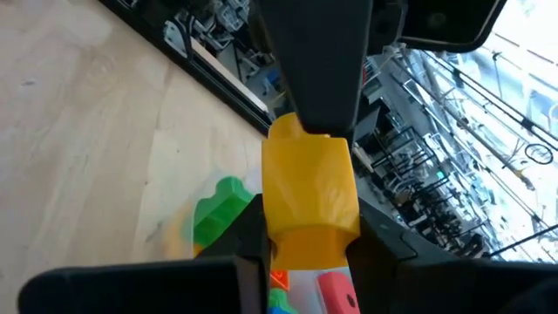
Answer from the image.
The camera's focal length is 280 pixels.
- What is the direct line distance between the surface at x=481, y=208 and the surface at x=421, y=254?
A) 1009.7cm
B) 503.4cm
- B) 503.4cm
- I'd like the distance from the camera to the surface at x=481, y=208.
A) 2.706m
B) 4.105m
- B) 4.105m
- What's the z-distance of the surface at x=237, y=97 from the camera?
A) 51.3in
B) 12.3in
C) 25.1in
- C) 25.1in
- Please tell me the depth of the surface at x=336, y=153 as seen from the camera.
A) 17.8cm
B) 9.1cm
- B) 9.1cm
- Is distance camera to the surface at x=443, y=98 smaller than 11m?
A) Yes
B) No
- A) Yes
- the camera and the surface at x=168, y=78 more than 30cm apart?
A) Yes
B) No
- A) Yes
